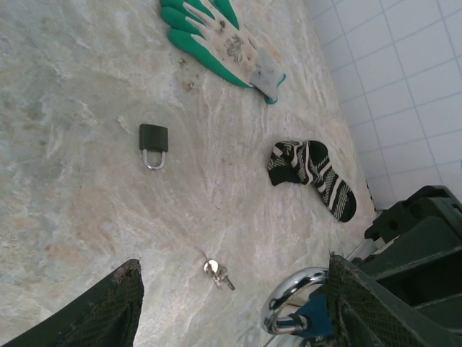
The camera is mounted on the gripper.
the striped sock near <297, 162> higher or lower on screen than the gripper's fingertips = higher
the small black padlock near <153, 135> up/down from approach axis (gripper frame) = down: 3 cm
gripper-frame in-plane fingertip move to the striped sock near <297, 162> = right: 10 cm / down: 12 cm
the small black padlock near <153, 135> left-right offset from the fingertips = left: 9 cm
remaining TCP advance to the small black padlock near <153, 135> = 23 cm
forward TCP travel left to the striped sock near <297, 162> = 34 cm
